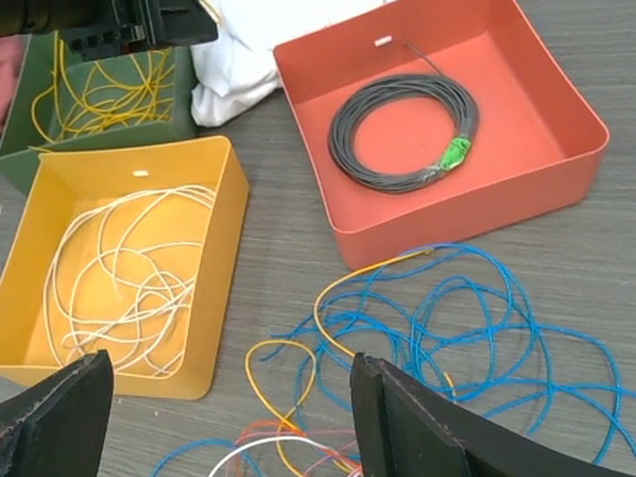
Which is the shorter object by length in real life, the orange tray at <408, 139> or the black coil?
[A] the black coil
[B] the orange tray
[A] the black coil
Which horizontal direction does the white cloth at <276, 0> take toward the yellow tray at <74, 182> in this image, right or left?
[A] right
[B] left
[B] left
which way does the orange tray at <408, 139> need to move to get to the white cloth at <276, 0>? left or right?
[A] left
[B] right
[A] left
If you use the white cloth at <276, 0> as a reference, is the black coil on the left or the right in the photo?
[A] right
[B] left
[A] right
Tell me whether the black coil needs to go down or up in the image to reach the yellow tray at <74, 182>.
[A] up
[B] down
[B] down
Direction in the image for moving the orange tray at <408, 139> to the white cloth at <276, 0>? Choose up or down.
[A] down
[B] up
[B] up
